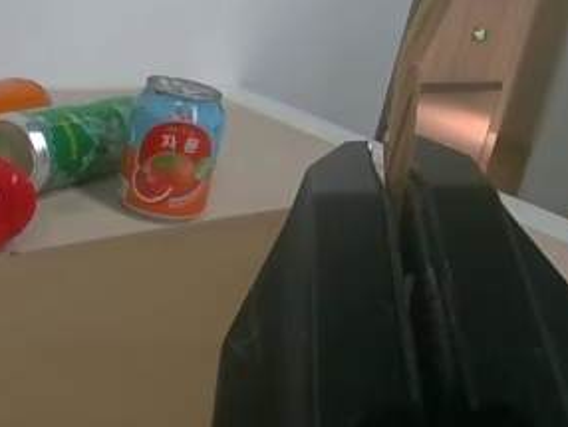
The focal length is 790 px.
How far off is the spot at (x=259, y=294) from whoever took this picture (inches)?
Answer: Somewhere near 2.8 in.
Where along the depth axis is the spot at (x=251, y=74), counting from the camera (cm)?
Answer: Roughly 102.4 cm.
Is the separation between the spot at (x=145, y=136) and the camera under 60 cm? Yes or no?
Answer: Yes.
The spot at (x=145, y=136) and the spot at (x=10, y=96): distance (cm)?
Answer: Just about 11.1 cm.
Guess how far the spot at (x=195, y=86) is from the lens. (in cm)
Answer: Its depth is about 54.1 cm.
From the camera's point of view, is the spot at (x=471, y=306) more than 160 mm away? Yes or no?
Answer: No.
